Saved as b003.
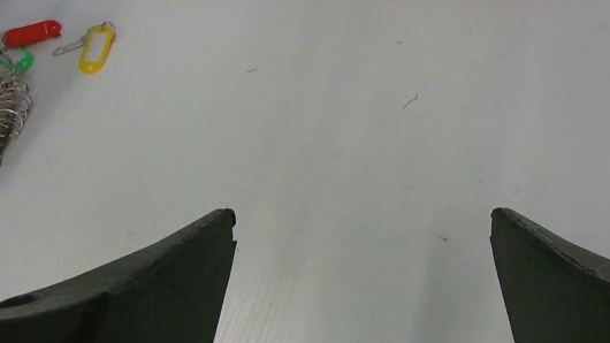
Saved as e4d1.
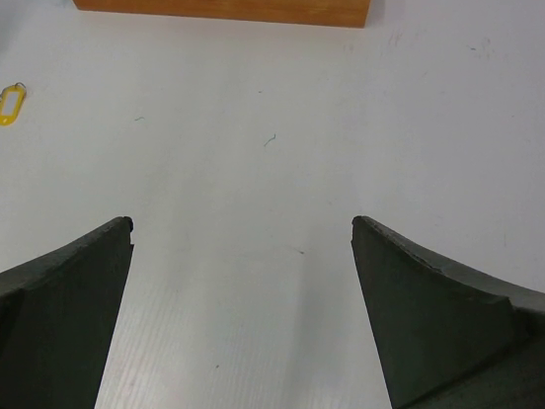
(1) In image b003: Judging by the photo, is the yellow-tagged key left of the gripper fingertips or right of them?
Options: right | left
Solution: left
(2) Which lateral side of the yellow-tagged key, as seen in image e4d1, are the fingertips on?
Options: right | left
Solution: right
